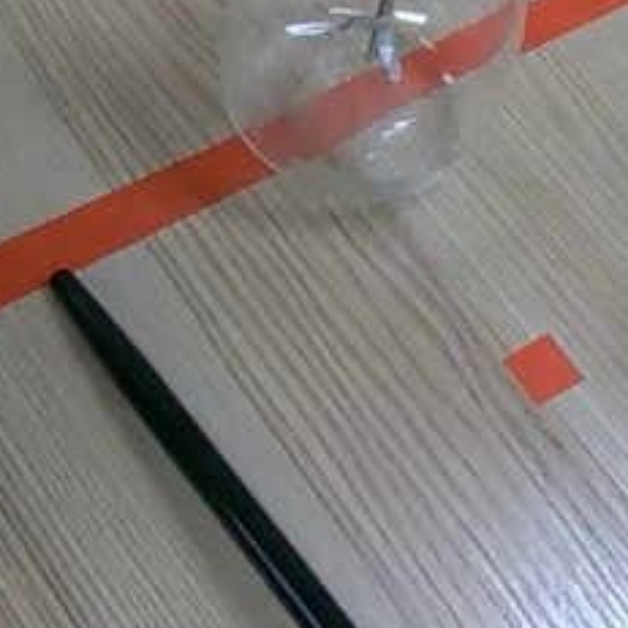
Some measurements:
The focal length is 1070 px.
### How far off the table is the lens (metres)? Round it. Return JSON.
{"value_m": 0.31}

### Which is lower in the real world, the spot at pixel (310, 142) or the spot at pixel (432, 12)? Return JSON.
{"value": "spot at pixel (310, 142)"}

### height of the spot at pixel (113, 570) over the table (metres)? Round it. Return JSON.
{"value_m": 0.00}

